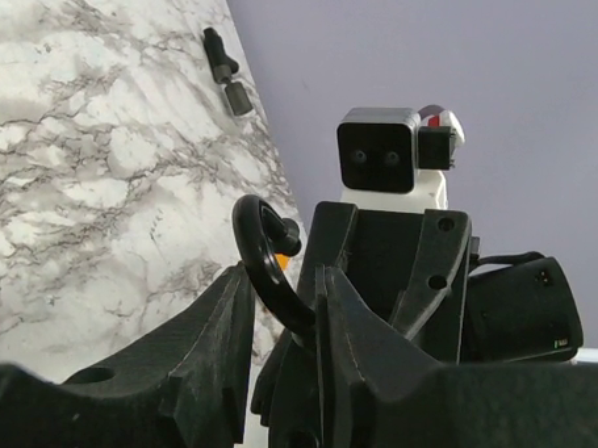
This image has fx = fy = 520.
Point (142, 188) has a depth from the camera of 476 mm.
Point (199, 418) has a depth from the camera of 82 mm.
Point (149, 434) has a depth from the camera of 58 mm.
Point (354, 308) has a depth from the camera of 108 mm.
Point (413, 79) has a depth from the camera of 794 mm.
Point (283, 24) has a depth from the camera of 864 mm.
